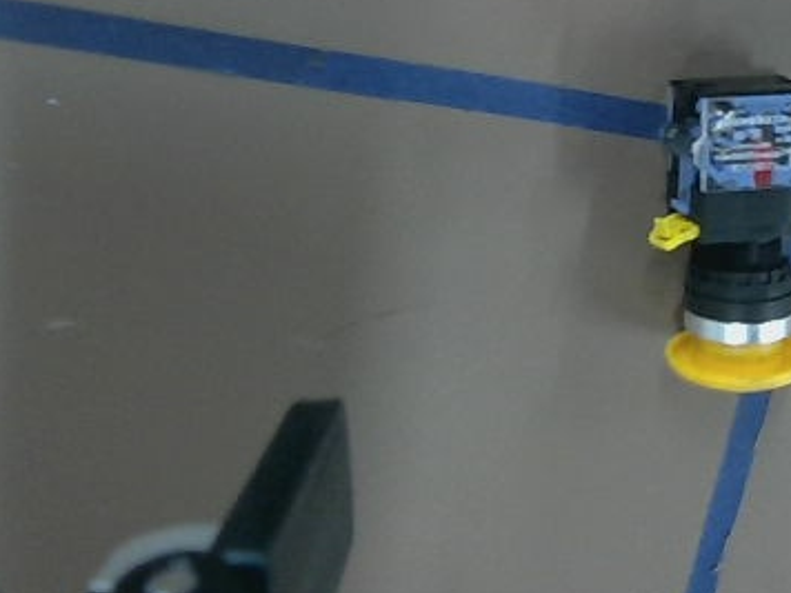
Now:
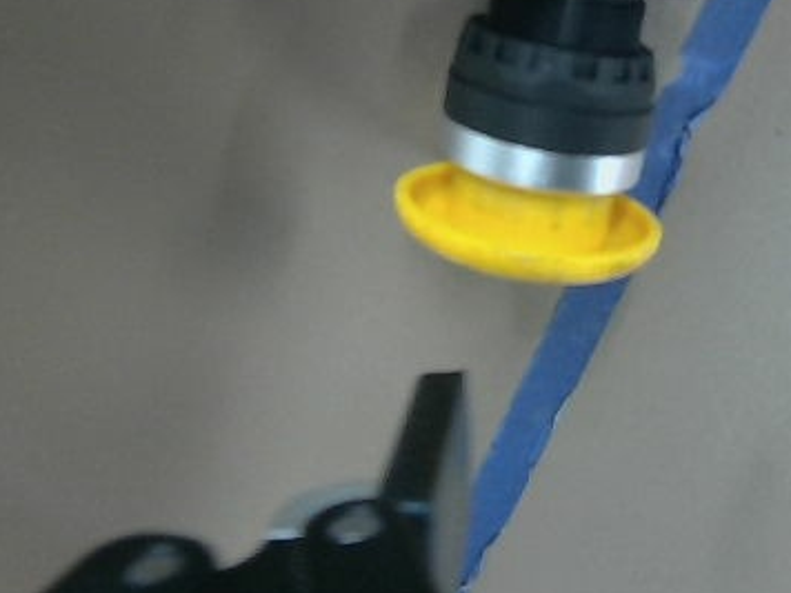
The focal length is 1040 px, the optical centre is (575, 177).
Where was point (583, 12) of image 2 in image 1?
[755, 251]
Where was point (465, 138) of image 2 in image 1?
[699, 321]
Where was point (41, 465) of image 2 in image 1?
[477, 559]
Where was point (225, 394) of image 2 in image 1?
[573, 490]
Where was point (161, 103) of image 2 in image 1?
[521, 338]
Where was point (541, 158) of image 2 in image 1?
[744, 327]
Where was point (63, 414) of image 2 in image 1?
[486, 526]
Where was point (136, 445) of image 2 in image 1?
[528, 533]
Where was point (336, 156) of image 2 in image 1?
[616, 341]
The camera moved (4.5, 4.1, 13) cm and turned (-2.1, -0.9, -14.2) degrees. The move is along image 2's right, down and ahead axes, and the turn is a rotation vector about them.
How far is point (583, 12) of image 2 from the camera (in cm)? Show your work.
Same point in image 1: (755, 251)
Lens distortion: small
Corrected for the turn = (755, 251) rotated by (2.1, 0.9, 14.2) degrees = (752, 257)
Disparity in y = 257 - 12 = 245 px
Pixels from centre = 257 - 177 = 80 px
Depth = (focal length × move down - pixels from centre × move ahead) / disparity = (1040 × 4.1 - 80 × 13) / 245 = (4264 - 1040) / 245 = 3224 / 245 = 13.2 cm
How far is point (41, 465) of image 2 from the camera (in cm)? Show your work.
Same point in image 1: (477, 559)
Lens distortion: small
Corrected for the turn = (477, 559) rotated by (2.1, 0.9, 14.2) degrees = (410, 483)
Disparity in x = 410 - 41 = 369 px
Pixels from centre = 410 - 575 = -165 px
Depth = (focal length × move right - pixels from centre × move ahead) / disparity = (1040 × 4.5 - (-165) × 13) / 369 = (4680 - (-2145)) / 369 = 6825 / 369 = 18.5 cm
